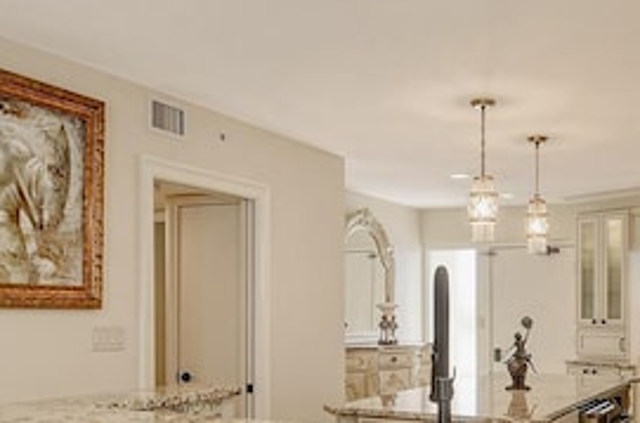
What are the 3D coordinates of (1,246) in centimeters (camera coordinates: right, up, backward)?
(-124, -15, -337)

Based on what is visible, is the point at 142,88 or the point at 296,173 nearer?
the point at 142,88

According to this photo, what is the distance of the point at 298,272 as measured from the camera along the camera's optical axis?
5.20m

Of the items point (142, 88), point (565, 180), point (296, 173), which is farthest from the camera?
point (565, 180)

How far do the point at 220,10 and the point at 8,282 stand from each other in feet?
4.44

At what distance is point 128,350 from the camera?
3.95 meters

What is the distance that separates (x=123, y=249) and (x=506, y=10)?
2039 mm

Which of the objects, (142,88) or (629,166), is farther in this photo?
(629,166)

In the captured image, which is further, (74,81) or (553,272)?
(553,272)

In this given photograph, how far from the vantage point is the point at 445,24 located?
327 centimetres

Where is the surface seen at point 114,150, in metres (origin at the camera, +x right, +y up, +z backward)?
(-0.94, 0.27, -3.99)

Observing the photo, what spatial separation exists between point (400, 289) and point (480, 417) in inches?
197

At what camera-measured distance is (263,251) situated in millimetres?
4919

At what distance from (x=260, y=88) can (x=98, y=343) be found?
1.46 metres

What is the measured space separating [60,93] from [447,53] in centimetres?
165

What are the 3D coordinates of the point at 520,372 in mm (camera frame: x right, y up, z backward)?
(1145, -913, -4539)

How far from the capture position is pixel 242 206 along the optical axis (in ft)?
16.4

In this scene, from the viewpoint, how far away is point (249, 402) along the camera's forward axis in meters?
4.77

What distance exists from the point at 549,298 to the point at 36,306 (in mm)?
6018

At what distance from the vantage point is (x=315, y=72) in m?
3.92

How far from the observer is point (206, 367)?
4964 millimetres

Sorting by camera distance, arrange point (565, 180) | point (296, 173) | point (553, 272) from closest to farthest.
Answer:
point (296, 173)
point (565, 180)
point (553, 272)

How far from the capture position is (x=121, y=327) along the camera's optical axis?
155 inches
